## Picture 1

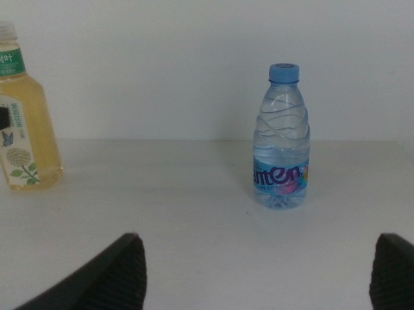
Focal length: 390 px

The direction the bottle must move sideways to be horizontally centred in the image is left.
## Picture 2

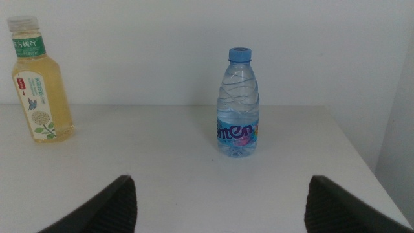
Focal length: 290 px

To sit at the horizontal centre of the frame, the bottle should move right.
